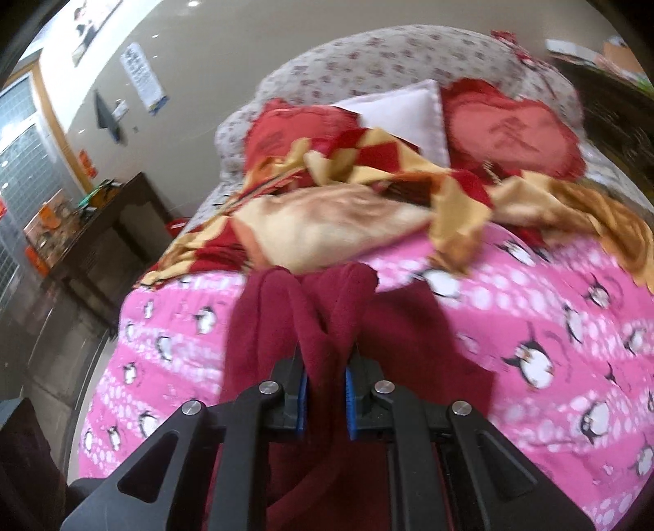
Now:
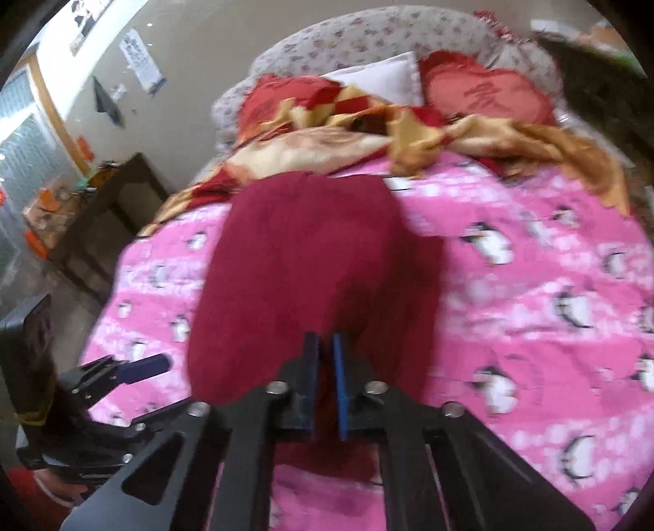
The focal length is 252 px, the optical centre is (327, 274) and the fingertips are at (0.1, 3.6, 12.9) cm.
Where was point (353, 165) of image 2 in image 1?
[387, 246]
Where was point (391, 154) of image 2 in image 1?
[431, 236]
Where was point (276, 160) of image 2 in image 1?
[297, 238]
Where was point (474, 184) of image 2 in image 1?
[524, 287]
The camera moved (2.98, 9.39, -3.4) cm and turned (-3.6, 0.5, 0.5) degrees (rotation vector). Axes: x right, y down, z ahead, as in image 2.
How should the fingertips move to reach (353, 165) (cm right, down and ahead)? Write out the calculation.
Same point in image 1: (387, 246)
Lens distortion: too large to triangulate
Depth ≈ 31.0 cm
Right of the camera ≈ 3.4 cm
Down from the camera ≈ -14.5 cm
From the fingertips = (right, down, depth) − fingertips = (3.4, -14.5, 31.0) − (0.1, 3.6, 12.9) = (3.3, -18.1, 18.1) cm
Between the fingers? no
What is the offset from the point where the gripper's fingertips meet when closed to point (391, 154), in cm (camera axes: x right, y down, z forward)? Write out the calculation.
Same point in image 1: (431, 236)
Lens distortion: too large to triangulate
Depth ≈ 29.3 cm
Right of the camera ≈ 8.3 cm
Down from the camera ≈ -15.6 cm
From the fingertips = (right, down, depth) − fingertips = (8.3, -15.6, 29.3) − (0.1, 3.6, 12.9) = (8.2, -19.2, 16.4) cm
Between the fingers? no
